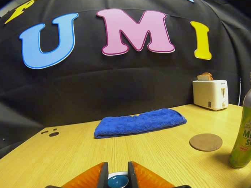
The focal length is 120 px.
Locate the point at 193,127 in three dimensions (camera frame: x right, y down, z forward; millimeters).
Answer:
(237, 121, 326)

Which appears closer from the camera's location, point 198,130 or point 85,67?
point 198,130

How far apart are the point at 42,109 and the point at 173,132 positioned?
0.613 metres

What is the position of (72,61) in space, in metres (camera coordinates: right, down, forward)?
(-0.234, -0.177, 0.462)

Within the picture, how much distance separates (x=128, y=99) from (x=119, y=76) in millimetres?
128

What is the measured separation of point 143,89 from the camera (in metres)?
0.556

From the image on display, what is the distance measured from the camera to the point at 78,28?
1.411 feet

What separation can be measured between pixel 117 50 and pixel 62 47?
25.3 cm

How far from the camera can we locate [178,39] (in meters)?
0.525

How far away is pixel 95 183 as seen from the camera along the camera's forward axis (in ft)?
0.238

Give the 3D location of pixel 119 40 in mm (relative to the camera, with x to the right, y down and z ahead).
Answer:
(-24, -287, 481)

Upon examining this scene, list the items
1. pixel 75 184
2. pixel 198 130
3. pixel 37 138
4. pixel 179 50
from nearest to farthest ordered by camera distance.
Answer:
pixel 75 184 < pixel 198 130 < pixel 37 138 < pixel 179 50

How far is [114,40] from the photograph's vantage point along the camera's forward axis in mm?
477

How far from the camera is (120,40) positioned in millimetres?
483

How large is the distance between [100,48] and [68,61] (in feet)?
0.524

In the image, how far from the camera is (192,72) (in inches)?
22.95

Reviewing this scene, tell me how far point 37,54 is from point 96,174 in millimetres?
590

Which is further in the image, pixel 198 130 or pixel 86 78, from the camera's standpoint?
pixel 86 78

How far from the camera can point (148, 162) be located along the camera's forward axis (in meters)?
0.196

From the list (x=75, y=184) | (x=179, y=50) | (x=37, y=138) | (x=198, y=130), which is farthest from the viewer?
(x=179, y=50)

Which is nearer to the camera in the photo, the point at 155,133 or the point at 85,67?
the point at 155,133

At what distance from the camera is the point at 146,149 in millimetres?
256

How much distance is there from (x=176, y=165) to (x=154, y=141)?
127mm
